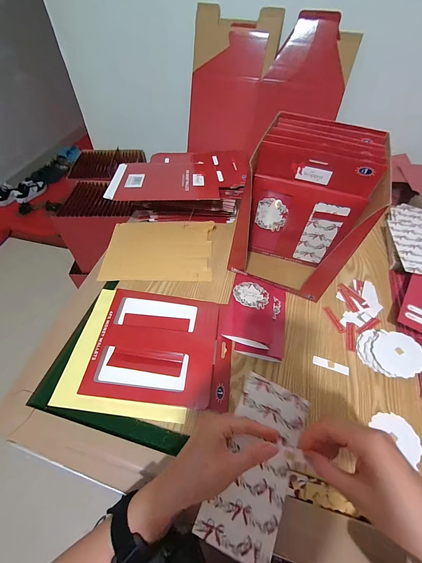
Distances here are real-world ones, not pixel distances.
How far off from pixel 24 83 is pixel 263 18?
1.36 metres

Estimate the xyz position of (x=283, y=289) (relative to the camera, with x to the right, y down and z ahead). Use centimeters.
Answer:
(14.8, 1.6, 50.2)

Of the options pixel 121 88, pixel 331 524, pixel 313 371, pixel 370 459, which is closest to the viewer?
pixel 370 459

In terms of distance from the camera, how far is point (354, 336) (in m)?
0.45

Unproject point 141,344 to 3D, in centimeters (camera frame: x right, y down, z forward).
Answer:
(-12.1, 11.0, 43.0)

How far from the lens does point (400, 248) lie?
20.59 inches

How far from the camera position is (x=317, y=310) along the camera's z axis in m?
0.48

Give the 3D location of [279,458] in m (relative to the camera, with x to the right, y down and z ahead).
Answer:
(0.081, 0.208, 0.290)

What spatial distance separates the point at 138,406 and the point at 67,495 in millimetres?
887

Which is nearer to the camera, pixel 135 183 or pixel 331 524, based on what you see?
pixel 331 524

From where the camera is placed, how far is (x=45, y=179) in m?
1.46

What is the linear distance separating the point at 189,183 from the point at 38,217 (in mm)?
1193

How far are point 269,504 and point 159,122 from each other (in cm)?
130.1

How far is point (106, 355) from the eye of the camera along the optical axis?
0.41 meters

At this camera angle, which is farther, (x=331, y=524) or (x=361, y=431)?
(x=331, y=524)

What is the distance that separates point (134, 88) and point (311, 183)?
3.026 feet

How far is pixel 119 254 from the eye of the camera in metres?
0.54

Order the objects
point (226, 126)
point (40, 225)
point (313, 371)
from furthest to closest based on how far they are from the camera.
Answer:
1. point (40, 225)
2. point (226, 126)
3. point (313, 371)

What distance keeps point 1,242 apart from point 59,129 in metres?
0.81

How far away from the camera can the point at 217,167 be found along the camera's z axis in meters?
0.63

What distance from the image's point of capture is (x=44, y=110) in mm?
1400

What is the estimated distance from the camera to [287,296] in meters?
0.50
